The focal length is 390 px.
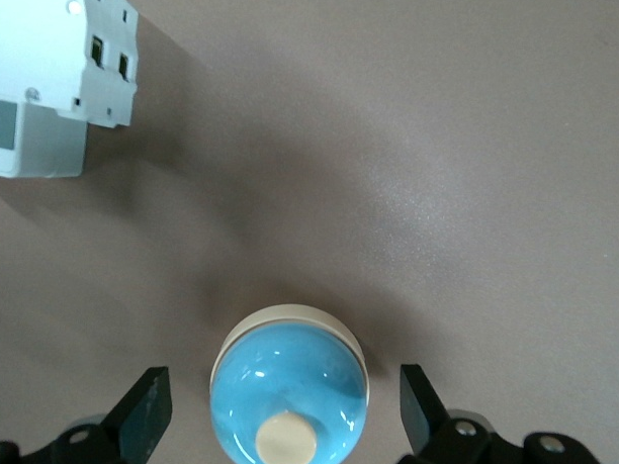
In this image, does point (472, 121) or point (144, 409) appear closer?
point (144, 409)

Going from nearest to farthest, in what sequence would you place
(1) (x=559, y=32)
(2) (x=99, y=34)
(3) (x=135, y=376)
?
(2) (x=99, y=34) < (1) (x=559, y=32) < (3) (x=135, y=376)

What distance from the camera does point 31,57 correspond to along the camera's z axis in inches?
4.46

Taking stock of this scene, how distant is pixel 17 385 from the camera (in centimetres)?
16.6

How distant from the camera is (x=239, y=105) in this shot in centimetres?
14.9

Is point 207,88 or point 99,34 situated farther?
point 207,88

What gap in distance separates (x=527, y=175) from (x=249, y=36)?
0.392ft

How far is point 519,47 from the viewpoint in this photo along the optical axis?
145 millimetres

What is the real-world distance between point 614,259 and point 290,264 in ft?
0.432

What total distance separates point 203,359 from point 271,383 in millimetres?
46

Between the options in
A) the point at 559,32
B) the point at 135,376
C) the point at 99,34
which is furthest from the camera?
the point at 135,376

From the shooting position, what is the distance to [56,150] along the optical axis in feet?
0.441

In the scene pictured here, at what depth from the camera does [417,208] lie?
15.5 cm

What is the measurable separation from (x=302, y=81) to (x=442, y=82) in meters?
0.053

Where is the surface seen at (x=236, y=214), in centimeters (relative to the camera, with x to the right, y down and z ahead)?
(-2.9, -0.7, 15.5)

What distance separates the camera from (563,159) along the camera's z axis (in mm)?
151

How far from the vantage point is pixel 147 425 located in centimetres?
12.8

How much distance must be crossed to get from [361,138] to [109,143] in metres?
0.097

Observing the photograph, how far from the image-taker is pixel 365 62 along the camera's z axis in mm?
146

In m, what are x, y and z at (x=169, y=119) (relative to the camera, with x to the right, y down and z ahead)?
(-0.054, -0.043, 0.149)

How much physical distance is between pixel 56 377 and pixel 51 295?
36 mm

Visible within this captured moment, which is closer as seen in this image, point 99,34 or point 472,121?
point 99,34

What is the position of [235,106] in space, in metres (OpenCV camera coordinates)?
(-0.028, -0.048, 0.149)
